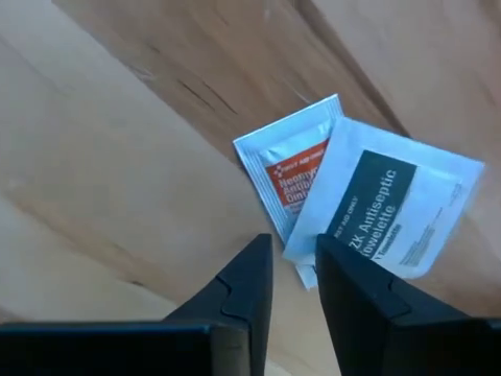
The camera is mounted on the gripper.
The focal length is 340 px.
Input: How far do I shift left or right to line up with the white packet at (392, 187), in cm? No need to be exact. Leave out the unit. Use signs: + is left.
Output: -4
